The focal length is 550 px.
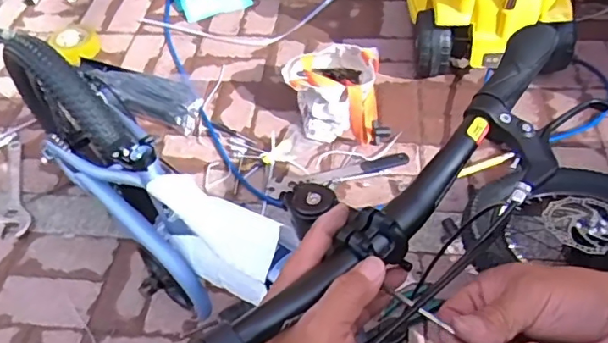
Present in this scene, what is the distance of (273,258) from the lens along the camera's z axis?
0.588 meters

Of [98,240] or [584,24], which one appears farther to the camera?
[584,24]

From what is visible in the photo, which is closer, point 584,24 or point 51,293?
point 51,293

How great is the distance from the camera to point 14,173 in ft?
4.134

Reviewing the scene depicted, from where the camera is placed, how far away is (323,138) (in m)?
1.275

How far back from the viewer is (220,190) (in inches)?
46.85

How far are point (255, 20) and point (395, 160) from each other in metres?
0.657

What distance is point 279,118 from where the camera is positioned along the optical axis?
4.359ft

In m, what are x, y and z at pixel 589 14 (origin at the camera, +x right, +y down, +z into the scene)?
(0.803, -0.440, 1.533)

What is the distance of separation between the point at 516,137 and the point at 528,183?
0.044 m

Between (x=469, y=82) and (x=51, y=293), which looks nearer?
(x=51, y=293)

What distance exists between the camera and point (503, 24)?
119.7cm

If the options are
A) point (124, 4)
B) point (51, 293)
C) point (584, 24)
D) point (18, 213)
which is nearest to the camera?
point (51, 293)

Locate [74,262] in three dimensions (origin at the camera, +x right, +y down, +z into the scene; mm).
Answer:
(-454, 179, 1101)

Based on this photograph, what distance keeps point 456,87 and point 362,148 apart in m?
0.303

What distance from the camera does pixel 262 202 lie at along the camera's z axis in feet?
3.817

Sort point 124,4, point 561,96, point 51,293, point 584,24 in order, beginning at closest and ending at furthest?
point 51,293 < point 561,96 < point 584,24 < point 124,4

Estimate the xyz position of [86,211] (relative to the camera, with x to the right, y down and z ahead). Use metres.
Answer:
(-0.465, 0.085, 1.187)

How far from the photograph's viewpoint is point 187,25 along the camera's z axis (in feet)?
5.268

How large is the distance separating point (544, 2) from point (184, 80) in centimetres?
85.9

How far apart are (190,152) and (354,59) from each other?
0.432 metres

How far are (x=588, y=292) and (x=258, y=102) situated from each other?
1085mm

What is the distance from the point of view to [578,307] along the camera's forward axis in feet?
1.167
